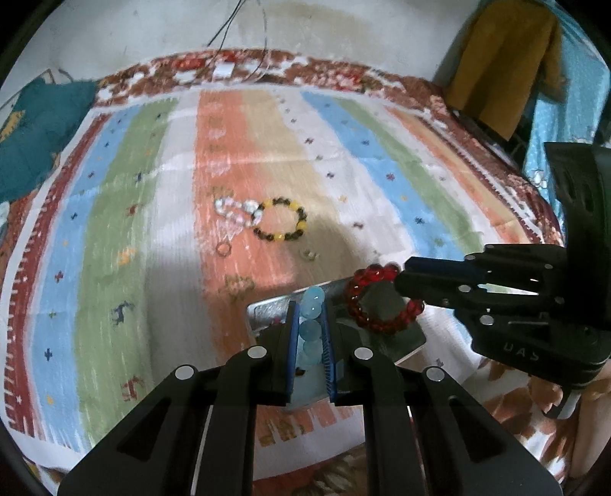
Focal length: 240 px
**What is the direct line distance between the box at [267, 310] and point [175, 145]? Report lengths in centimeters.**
39.0 centimetres

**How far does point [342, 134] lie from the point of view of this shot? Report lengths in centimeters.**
51.2 centimetres

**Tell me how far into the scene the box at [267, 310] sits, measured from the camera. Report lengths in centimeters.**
18.5 centimetres

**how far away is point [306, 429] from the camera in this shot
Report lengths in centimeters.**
17.8 centimetres

